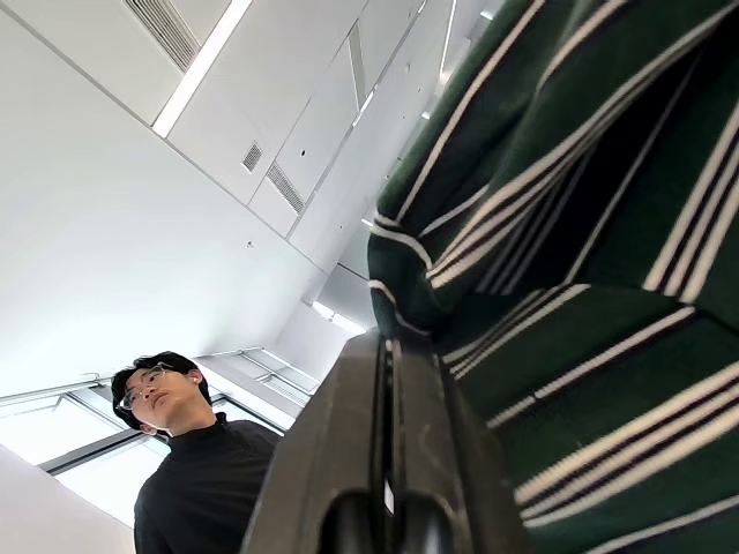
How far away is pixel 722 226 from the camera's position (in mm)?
79

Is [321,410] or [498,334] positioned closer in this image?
[321,410]

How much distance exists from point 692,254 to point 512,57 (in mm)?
57

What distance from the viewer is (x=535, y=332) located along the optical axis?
0.09 m

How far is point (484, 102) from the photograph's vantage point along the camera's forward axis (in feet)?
0.27

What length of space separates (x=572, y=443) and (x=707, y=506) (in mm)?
25

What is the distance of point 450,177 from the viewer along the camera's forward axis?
9.0 cm

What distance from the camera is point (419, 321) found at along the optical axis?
8.8 cm

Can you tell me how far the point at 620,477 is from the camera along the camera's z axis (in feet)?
0.24

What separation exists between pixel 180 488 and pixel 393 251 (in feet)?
3.31

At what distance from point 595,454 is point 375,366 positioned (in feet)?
0.18

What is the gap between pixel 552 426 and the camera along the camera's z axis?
0.09 meters

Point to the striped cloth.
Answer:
[576, 230]

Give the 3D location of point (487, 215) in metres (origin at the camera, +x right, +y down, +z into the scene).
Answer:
(0.027, -0.021, 0.087)

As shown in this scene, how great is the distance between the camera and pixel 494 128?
85mm

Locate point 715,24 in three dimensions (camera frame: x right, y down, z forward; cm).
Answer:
(6.3, -5.2, 6.2)

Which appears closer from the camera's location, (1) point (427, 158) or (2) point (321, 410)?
(2) point (321, 410)
